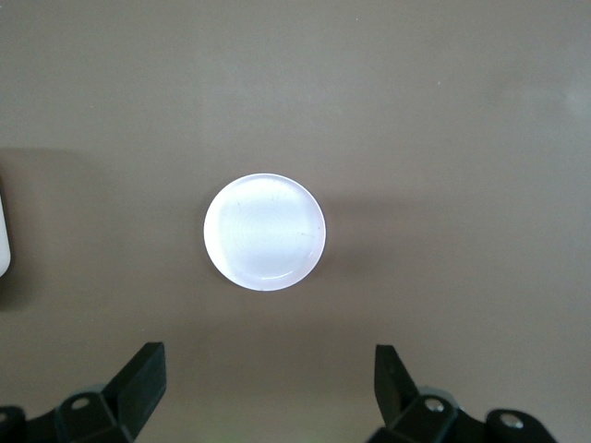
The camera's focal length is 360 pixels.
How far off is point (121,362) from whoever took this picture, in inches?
About 24 inches.

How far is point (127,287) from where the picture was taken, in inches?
About 23 inches.

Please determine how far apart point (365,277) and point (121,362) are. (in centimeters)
About 44 centimeters.

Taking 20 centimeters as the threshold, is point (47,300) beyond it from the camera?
Yes.

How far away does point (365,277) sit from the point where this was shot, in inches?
About 23 inches.

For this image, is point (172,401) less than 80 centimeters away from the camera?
Yes.

